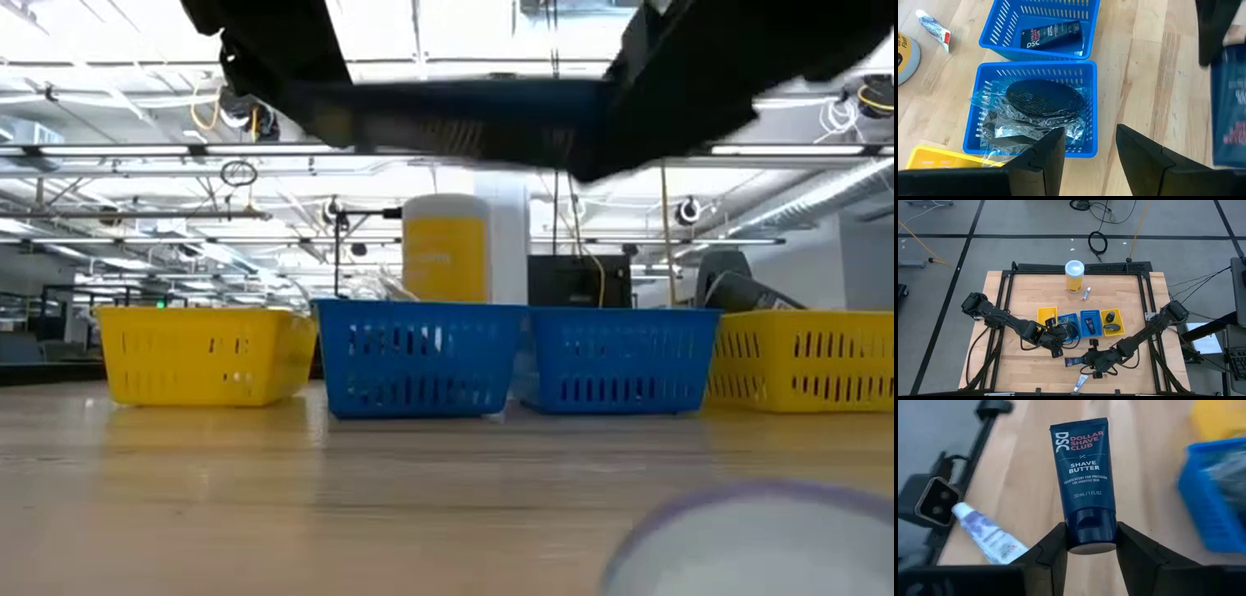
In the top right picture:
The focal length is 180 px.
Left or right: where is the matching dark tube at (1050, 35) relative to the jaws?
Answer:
Left.
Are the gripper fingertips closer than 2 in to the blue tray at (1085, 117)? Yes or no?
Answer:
No.
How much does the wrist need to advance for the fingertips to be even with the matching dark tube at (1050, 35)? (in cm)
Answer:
Around 19.3 cm.
